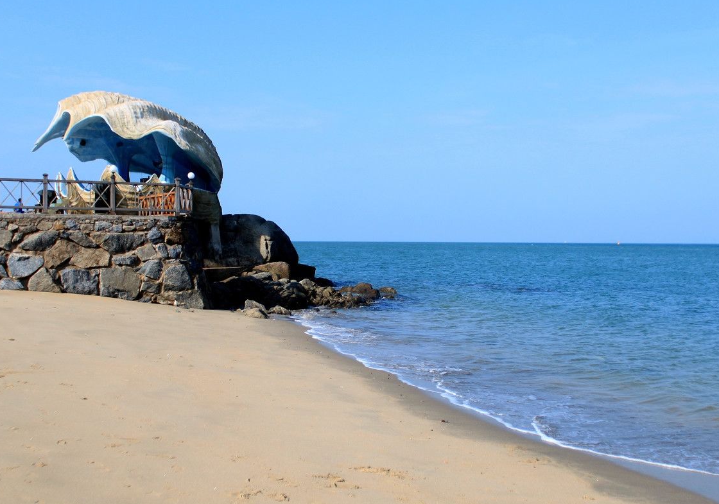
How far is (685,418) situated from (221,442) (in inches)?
266

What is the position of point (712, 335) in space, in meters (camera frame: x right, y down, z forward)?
(10.14, 2.40, 18.29)

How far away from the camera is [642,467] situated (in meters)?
6.95

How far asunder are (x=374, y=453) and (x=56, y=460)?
2.84 m

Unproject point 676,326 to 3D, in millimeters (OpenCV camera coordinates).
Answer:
(10052, 2361, 20213)

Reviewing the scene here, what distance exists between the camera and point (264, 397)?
320 inches

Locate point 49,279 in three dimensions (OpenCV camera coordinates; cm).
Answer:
(-752, 67, 1581)

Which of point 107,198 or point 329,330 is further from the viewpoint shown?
point 107,198

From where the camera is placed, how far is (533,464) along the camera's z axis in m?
6.67

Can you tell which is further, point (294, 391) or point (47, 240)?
point (47, 240)

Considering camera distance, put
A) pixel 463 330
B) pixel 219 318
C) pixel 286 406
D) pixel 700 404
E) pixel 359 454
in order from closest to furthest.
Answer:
pixel 359 454 → pixel 286 406 → pixel 700 404 → pixel 219 318 → pixel 463 330

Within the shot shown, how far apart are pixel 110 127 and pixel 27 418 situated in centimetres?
1923

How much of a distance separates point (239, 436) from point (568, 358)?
927 centimetres

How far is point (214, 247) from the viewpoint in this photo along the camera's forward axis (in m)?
24.0

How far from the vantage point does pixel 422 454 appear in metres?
6.54

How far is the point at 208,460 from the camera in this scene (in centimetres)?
552

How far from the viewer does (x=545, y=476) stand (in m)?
6.27

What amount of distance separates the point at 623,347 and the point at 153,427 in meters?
12.7

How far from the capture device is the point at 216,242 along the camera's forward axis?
24.2 meters

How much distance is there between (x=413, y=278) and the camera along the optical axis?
4351 cm

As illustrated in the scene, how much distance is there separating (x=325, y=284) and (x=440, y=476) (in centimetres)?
2409

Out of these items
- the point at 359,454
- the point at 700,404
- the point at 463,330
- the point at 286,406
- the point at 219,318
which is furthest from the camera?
the point at 463,330

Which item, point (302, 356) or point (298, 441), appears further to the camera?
point (302, 356)
